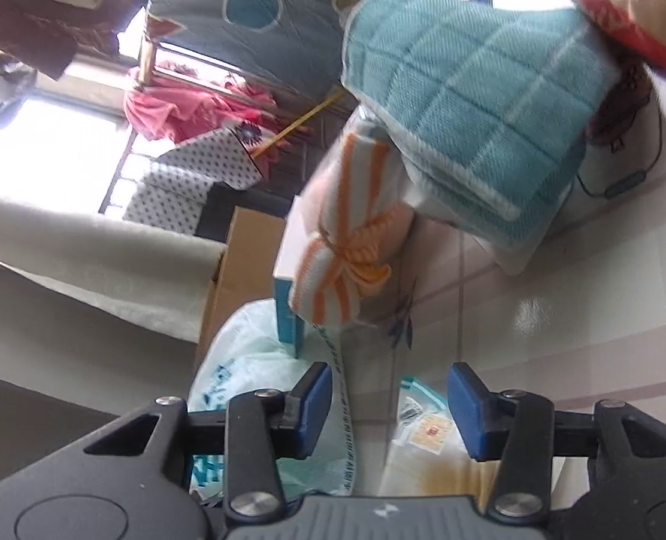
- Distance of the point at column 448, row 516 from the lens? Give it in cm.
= 5.3
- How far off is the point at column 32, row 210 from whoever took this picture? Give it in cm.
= 98.9
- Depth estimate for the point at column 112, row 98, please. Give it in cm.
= 197.9
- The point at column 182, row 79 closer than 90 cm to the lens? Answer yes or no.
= no
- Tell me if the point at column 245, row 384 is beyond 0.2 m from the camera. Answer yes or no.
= yes
